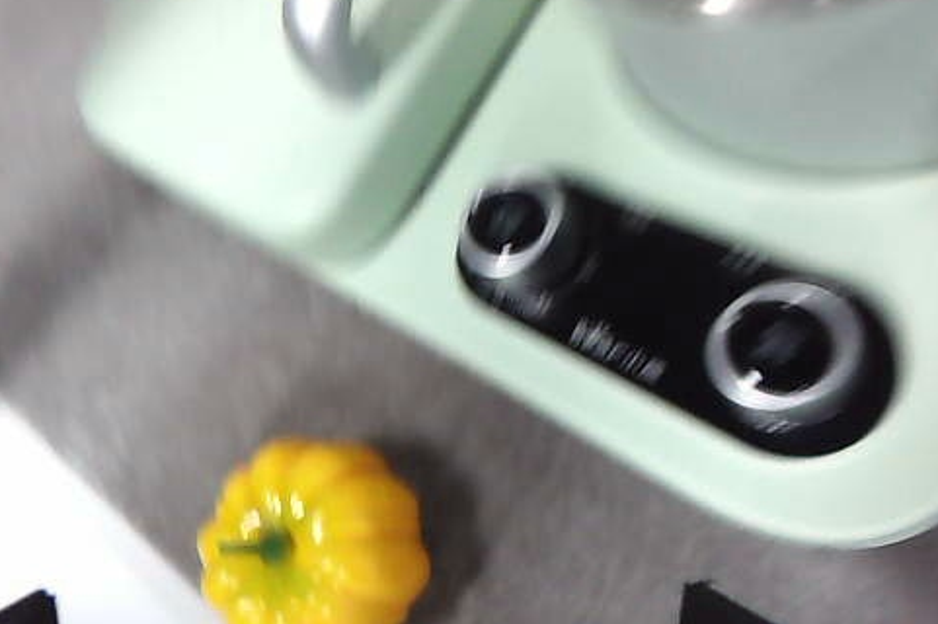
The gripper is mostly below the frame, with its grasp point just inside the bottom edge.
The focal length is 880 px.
The estimated depth of the pumpkin from the camera is 29.6 centimeters.
With the gripper as reference, the pumpkin sits to the left.
